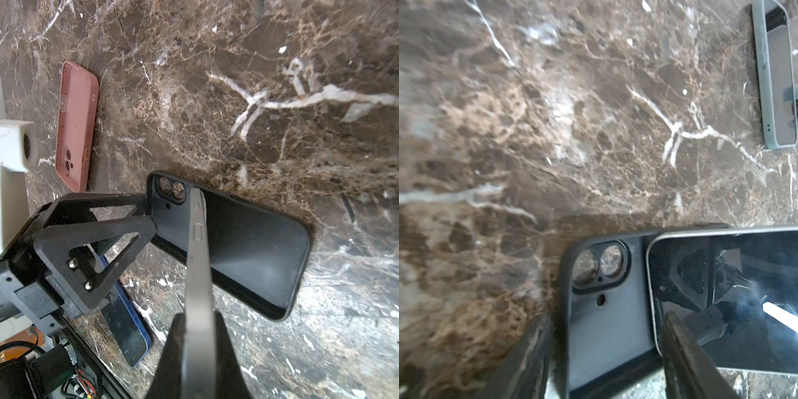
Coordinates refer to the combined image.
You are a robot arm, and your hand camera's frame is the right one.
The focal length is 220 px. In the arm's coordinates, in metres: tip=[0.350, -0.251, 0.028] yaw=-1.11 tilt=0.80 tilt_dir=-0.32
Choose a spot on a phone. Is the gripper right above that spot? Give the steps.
Phone: at (789, 293)
Where the gripper would land: (583, 314)
Gap right in the image ~ 0.080 m
Gap up in the image ~ 0.010 m
Image right, in the arm's axes = (cos(yaw), sin(yaw)) = (cos(-1.11), sin(-1.11)) = (0.445, -0.896)
Image up, in the arm's axes = (-sin(yaw), cos(yaw)) = (0.896, 0.445)
Move = gap right * image right + gap up * image up = 0.080 * (0.445, -0.896) + 0.010 * (0.896, 0.445) = (0.045, -0.067) m
New position = tip + move = (0.350, -0.251) + (0.045, -0.067) = (0.395, -0.318) m
Distance to move = sqrt(0.045**2 + (-0.067)**2) = 0.081 m
Lined up (within 0.02 m)? 0.081 >= 0.02, so no
